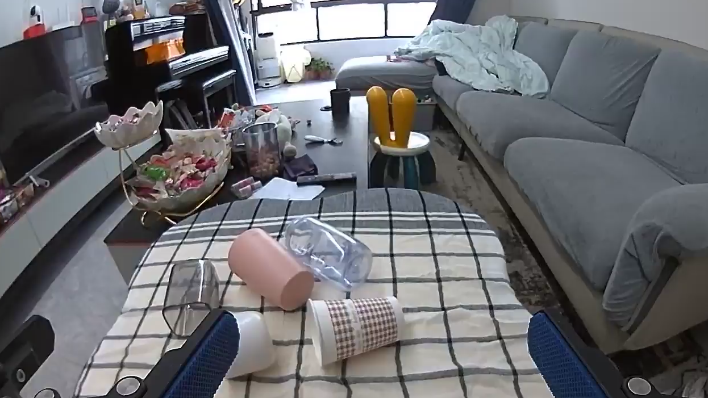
width check, the brown houndstooth paper cup at pixel (350, 327) vs 0.032 metres: is it wider
Yes or no? Yes
Depth to the brown houndstooth paper cup at pixel (350, 327), please. Roughly 0.331 metres
